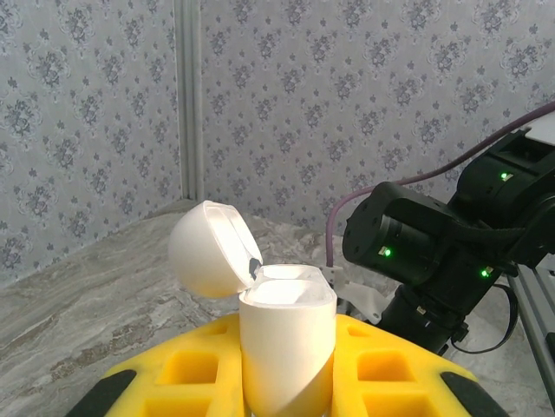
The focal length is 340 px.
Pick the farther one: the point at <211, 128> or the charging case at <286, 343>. It would be the point at <211, 128>.
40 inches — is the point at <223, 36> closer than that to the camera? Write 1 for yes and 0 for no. 1
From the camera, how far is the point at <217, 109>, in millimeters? Depth: 802 millimeters.
